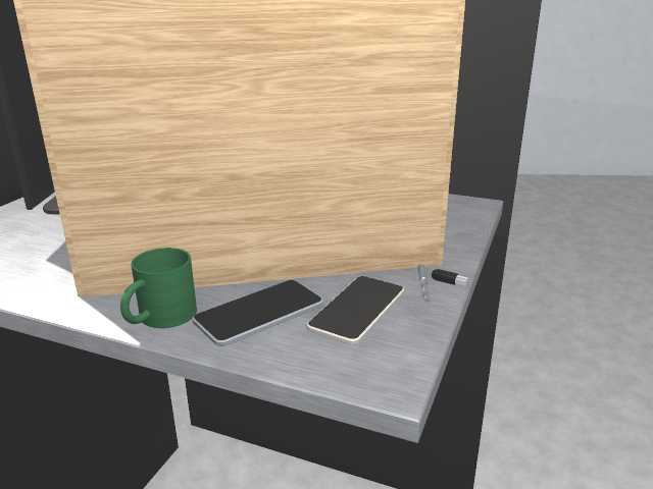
Operator: What's the distance from my viewpoint to the plug seen at x=449, y=277? Measure in inches.
Robot: 32 inches.
Operator: What's the distance from my viewpoint to the phone seen at x=355, y=310? Measure in inches.
Robot: 29 inches.
Operator: What's the distance from my viewpoint to the spot at x=356, y=157? Measure in inches.
Robot: 30 inches.
Operator: What's the distance from my viewpoint to the mug seen at x=162, y=289? Measure in inches.
Robot: 28 inches.
